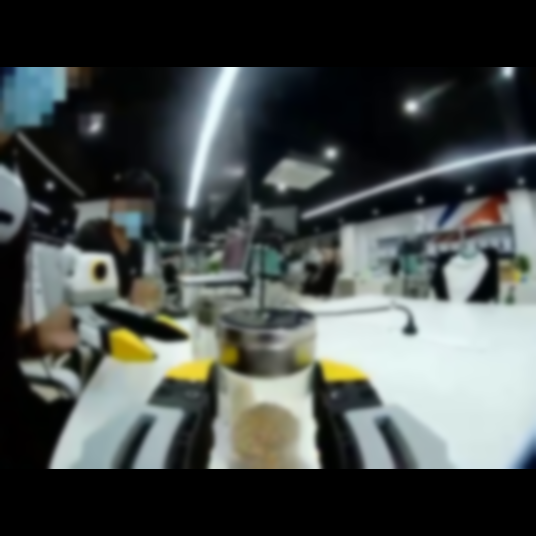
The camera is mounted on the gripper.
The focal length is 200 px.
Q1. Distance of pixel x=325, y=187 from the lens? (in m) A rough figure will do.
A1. Its depth is about 4.2 meters.

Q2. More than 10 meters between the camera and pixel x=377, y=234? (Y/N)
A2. N

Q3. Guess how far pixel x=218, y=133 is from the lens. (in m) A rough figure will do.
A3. That's 2.3 meters.

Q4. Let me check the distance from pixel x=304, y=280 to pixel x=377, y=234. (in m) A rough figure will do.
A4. I get 4.0 meters.

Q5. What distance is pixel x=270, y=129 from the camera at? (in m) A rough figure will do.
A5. Its depth is about 2.3 meters.

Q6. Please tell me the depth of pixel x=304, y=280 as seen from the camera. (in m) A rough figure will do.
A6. About 2.5 meters.

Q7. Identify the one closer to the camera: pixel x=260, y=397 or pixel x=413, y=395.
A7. Pixel x=260, y=397, by the look of it.

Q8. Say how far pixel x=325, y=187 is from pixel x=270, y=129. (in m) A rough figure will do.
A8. Roughly 2.2 meters in a straight line.

